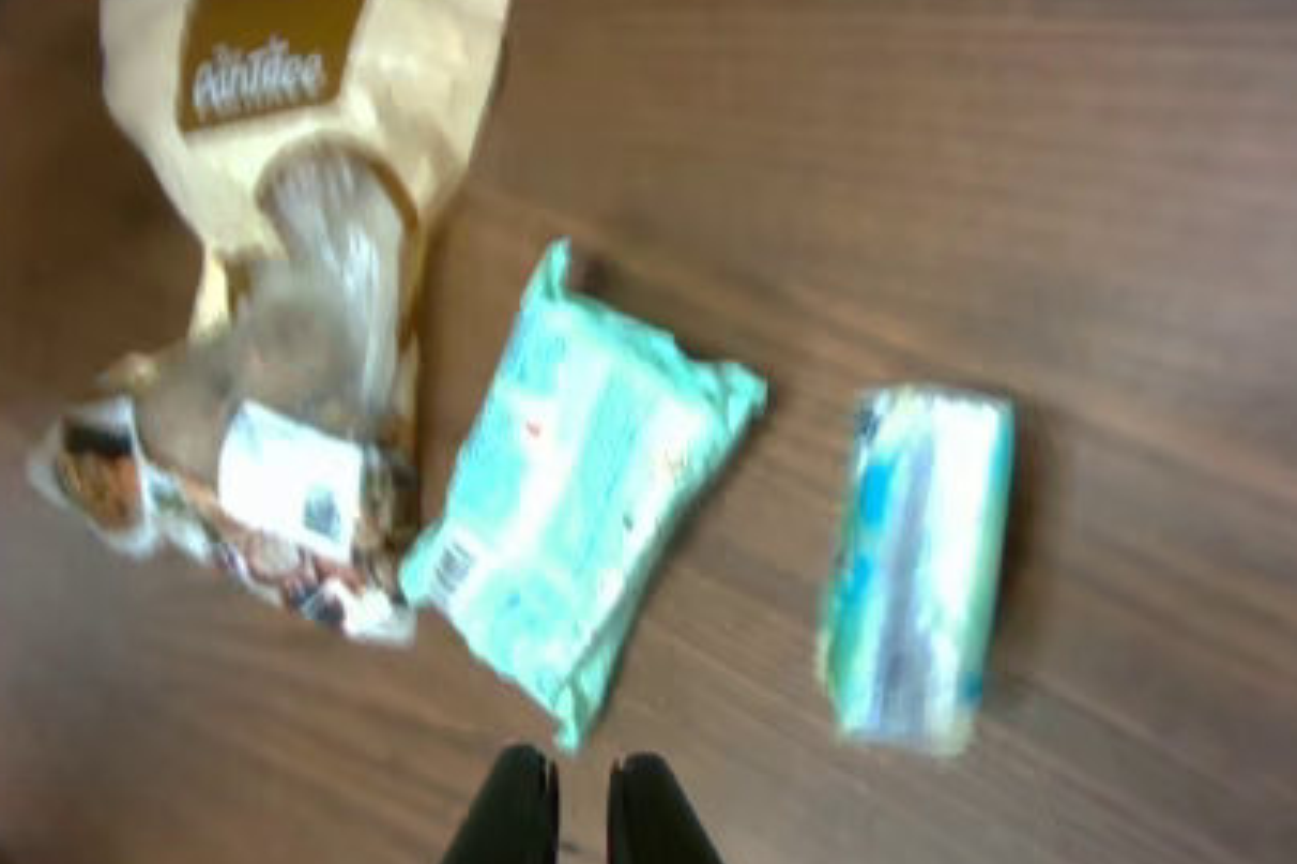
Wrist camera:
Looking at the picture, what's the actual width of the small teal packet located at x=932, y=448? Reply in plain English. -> The physical width of the small teal packet located at x=932, y=448 comes out to 1.3 inches.
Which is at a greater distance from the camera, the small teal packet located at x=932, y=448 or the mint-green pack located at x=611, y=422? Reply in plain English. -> Between the small teal packet located at x=932, y=448 and the mint-green pack located at x=611, y=422, the one lying at greater depth is the mint-green pack.
